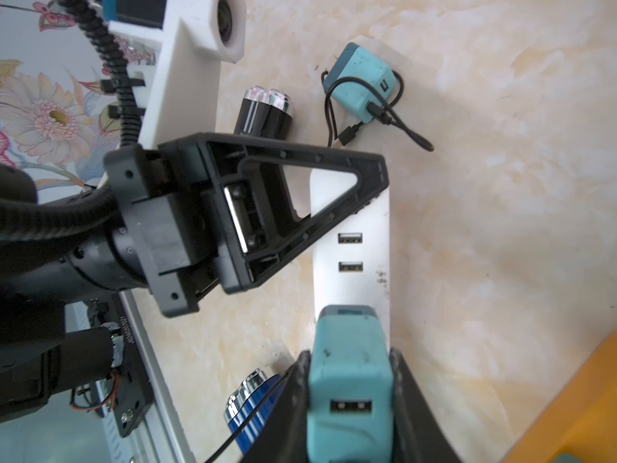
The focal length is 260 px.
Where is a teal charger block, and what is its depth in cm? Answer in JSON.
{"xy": [352, 380], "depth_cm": 7.3}
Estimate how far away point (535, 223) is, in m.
0.16
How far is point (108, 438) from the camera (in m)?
0.34
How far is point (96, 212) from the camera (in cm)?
10.6
